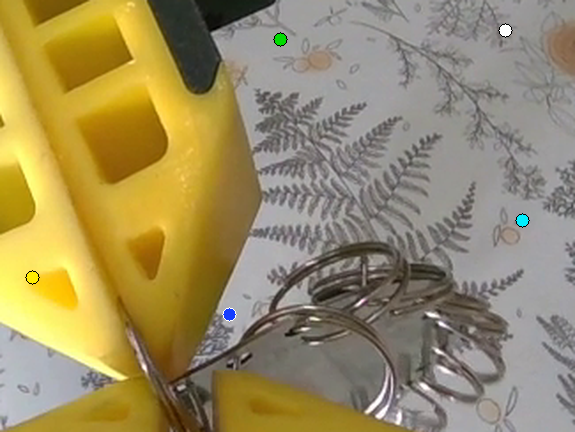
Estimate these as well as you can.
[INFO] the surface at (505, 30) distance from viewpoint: 36 centimetres
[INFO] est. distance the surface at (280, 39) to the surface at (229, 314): 15 centimetres
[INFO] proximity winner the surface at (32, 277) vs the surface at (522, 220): The surface at (32, 277)
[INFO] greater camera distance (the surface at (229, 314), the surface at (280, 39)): The surface at (280, 39)
